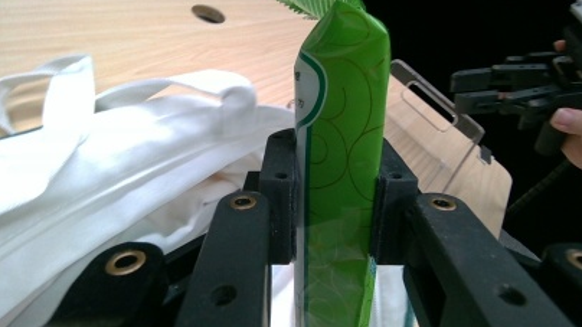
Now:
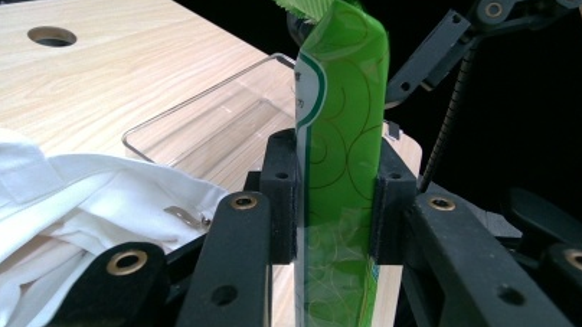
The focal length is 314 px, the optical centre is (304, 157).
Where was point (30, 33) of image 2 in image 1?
[193, 9]
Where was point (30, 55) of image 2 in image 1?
[194, 27]
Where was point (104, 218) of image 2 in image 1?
hidden
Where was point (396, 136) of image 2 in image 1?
[488, 160]
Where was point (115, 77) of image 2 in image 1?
[253, 55]
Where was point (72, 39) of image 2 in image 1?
[220, 19]
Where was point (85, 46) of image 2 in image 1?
[231, 26]
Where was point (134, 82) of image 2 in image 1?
[267, 63]
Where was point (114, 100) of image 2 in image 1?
[252, 75]
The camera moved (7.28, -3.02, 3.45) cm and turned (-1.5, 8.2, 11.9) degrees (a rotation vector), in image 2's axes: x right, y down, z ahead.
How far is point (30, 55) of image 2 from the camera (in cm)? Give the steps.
Match in image 1: (194, 27)
Lens distortion: small
Corrected for the turn = (194, 27) rotated by (1.5, -8.2, -11.9) degrees = (111, 40)
Shift in x = 111 - 30 = 81 px
Pixels from centre = 111 - 304 = -193 px
Depth = (focal length * move right - pixels from centre * move ahead) / shift = (314 * 7.28 - (-193) * 3.45) / 81 = (2285.92 - (-665.85)) / 81 = 2951.77 / 81 = 36.4 cm
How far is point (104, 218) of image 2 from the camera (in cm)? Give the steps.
Match in image 1: hidden, so can't triangulate
Depth: about 20.2 cm
